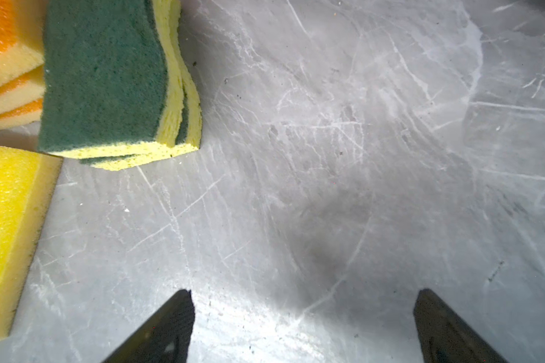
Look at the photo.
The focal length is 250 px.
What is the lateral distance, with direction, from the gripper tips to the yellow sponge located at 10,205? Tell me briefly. 7.5 inches to the left.
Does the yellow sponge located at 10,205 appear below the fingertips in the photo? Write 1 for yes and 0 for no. 0.
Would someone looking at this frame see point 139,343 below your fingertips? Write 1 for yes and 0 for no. 1.
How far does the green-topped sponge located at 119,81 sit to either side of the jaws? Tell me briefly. Approximately 3.7 inches to the left.
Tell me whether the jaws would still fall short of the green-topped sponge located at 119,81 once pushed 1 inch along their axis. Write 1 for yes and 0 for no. 1
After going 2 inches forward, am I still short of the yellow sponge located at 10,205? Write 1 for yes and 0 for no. 1
